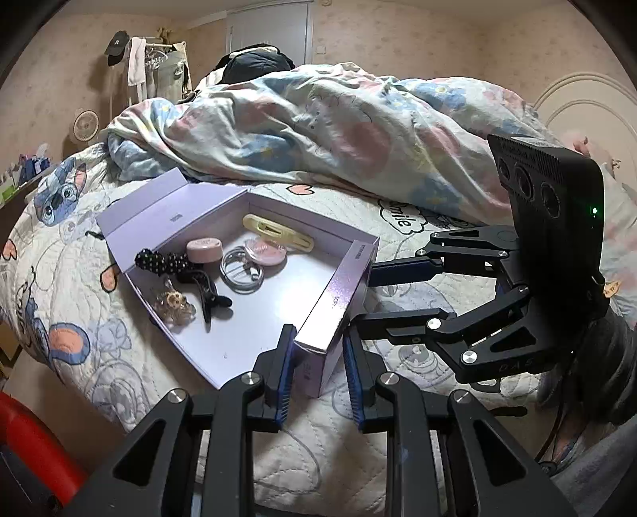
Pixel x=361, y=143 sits 0.44 m from the camera.
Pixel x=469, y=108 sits 0.45 m from the camera.
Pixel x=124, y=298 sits 0.25 m from the camera.
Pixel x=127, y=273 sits 0.23 m from the camera.
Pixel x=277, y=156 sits 0.50 m from the camera.
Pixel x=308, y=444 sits 0.16 m from the camera.
